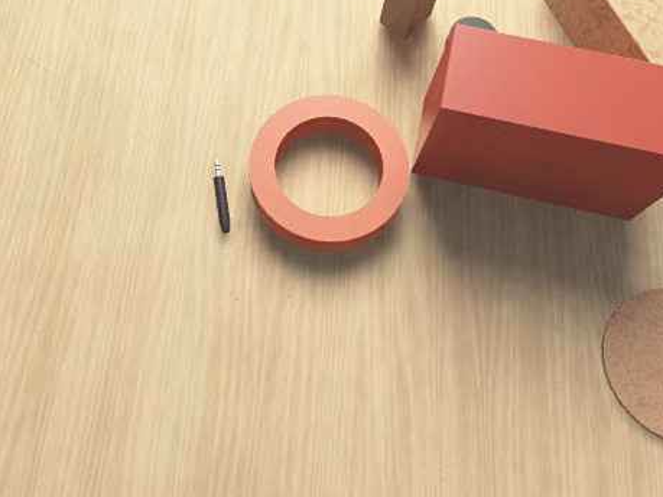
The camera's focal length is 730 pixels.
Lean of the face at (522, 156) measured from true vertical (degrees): 0 degrees
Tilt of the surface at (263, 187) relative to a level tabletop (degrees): 1 degree
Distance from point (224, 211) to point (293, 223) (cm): 5.2 centimetres
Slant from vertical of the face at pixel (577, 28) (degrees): 0 degrees
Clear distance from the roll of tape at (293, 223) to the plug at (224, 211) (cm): 1.7 centimetres
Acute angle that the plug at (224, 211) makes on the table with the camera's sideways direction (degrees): 80 degrees
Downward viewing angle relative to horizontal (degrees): 72 degrees
